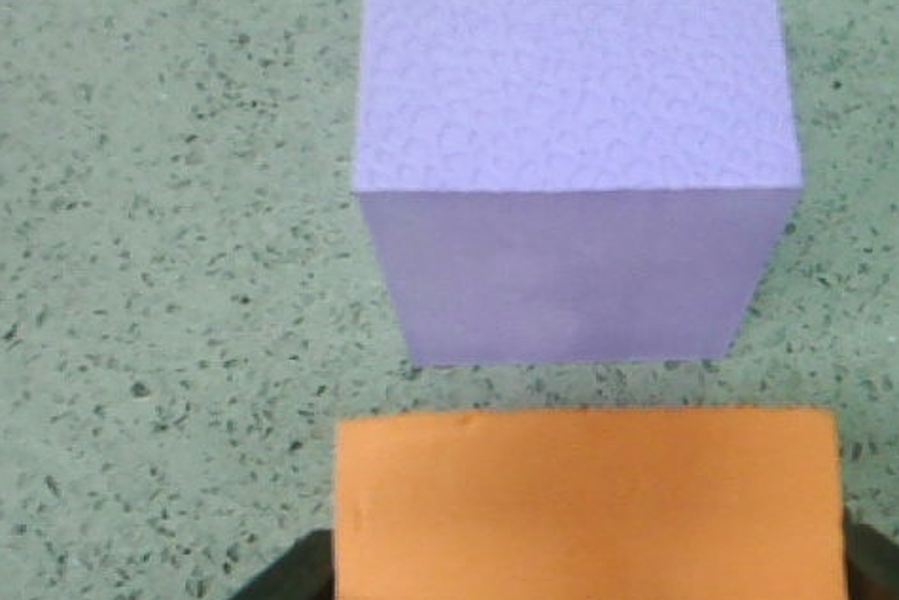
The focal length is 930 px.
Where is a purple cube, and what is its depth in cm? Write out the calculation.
Pixel: (580, 158)
Edges: (356, 162), (799, 162)
Span in the image = 799 - 356 = 443 px
Actual span ≈ 5.9 cm
Distance from the camera = focal length * actual span / span in the image = 930 * 5.9 / 443 = 12.4 cm
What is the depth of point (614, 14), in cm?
13.5
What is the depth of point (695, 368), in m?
0.178
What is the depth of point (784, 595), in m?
0.102
